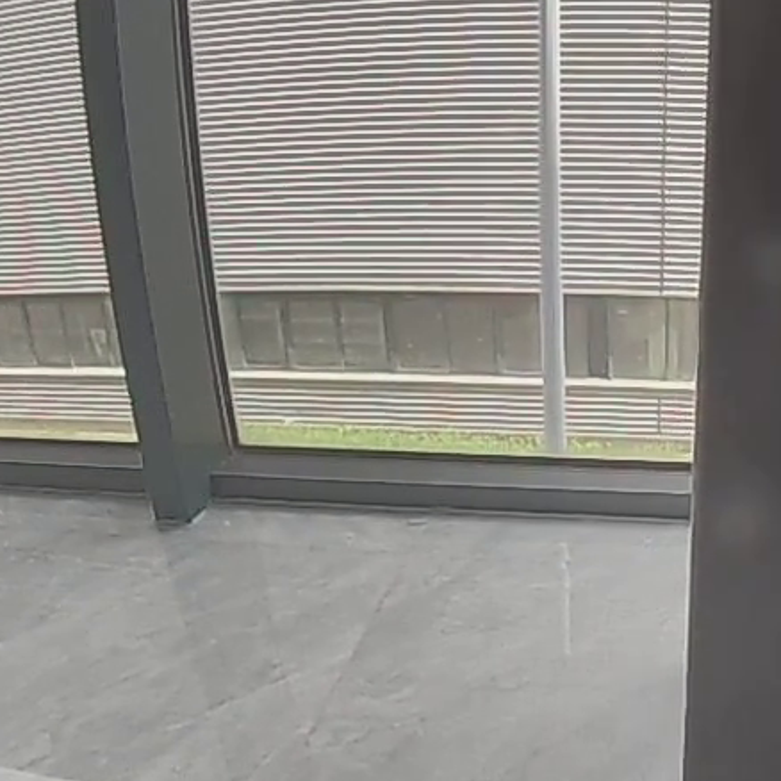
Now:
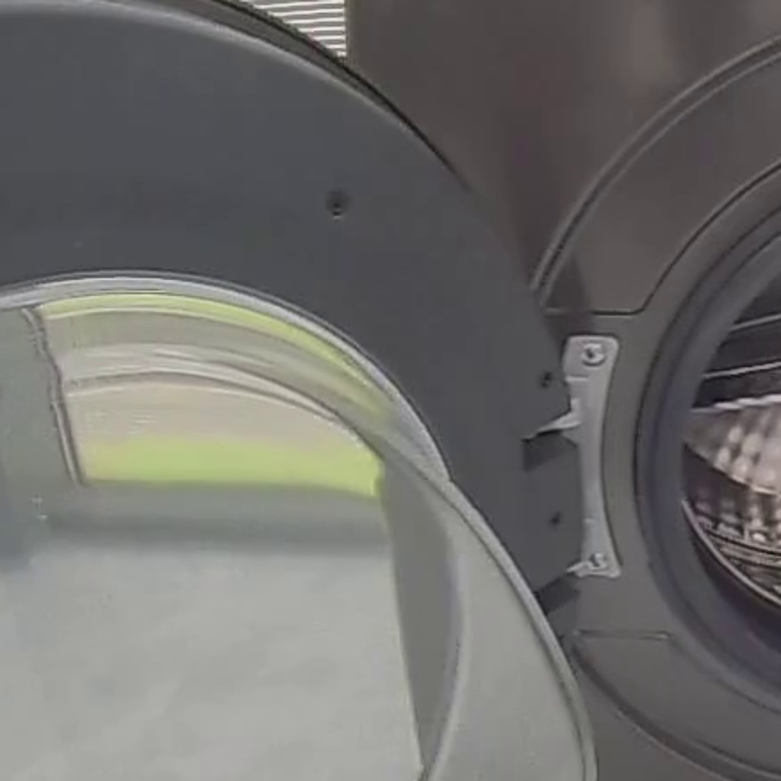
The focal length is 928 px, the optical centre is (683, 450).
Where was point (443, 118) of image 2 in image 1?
out of view
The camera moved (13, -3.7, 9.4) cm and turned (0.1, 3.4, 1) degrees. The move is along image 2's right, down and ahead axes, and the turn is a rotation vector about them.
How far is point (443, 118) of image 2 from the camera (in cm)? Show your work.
Match in image 1: out of view, so can't triangulate
Depth by eye: about 38.5 cm
